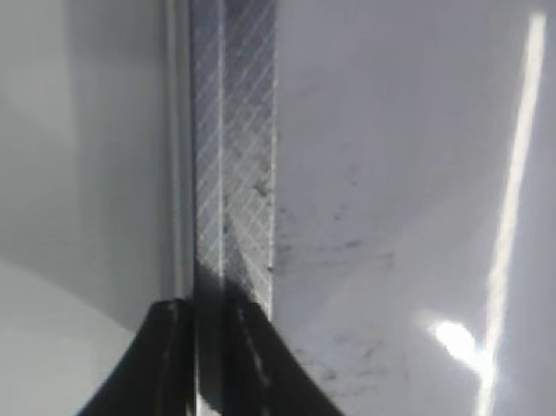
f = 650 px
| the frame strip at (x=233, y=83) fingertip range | 5.0 centimetres |
